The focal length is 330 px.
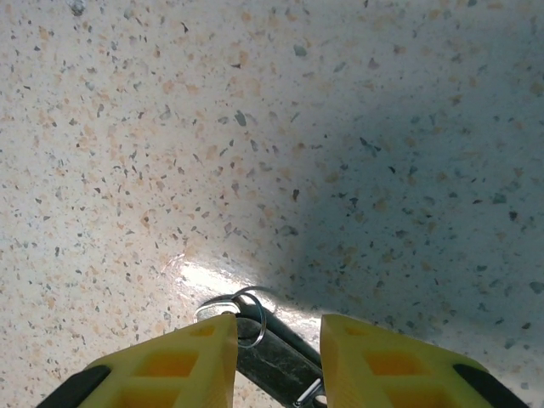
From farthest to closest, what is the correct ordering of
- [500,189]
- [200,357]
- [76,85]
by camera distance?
1. [76,85]
2. [500,189]
3. [200,357]

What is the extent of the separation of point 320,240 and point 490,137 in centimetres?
5.4

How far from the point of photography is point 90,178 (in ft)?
0.410

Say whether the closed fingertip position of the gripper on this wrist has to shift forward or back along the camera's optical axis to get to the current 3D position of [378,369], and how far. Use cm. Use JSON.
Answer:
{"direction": "back", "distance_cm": 2.1}

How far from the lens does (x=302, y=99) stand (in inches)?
3.87

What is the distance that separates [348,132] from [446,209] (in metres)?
0.035

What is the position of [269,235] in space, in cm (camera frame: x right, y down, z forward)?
(-0.1, 0.9, 10.9)

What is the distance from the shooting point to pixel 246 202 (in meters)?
0.109

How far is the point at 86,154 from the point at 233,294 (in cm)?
7.6

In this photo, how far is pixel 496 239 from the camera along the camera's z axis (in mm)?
90

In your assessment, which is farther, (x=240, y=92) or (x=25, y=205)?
(x=25, y=205)

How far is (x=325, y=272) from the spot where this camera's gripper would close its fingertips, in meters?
0.024

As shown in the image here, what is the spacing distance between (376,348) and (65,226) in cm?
12.4

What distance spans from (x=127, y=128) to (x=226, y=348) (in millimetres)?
83

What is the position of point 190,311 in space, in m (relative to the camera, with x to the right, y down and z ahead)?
(-0.030, 0.038, 0.122)

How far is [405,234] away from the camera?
0.318ft

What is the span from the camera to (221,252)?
115 mm

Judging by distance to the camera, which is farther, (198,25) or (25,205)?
(25,205)

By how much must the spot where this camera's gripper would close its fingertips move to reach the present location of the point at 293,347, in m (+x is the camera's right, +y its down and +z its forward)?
(0.005, 0.012, 0.019)

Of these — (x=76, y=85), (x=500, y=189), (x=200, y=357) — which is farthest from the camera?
(x=76, y=85)

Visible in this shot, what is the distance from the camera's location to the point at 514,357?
94mm

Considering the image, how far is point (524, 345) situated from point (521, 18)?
8.7 cm

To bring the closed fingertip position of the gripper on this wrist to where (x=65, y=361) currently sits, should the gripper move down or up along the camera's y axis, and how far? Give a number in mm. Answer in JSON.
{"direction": "down", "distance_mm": 34}

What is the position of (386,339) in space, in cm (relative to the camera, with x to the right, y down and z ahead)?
(2.5, 2.9, 7.3)

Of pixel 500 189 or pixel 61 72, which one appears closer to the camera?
pixel 500 189

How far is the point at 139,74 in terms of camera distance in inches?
4.41

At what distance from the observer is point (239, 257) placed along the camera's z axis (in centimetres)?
11.3
